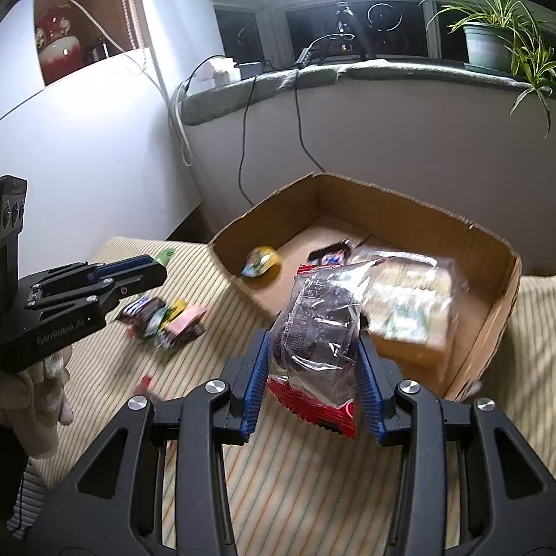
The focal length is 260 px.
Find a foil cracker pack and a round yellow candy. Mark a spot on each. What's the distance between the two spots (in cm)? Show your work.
Foil cracker pack: pixel (410, 295), depth: about 18.7 cm
Round yellow candy: pixel (262, 261), depth: about 27.4 cm
Offset across the image: about 12.7 cm
Depth offset = 27.4 - 18.7 = 8.7 cm
Straight-line distance = sqrt(offset across the image^2 + depth offset^2) = sqrt(12.7^2 + 8.7^2) = 15.4 cm
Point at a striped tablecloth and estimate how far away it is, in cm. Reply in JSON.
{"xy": [307, 479], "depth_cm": 14.3}
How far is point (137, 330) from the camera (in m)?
0.251
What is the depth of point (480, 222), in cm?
48.7
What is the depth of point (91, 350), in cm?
24.9
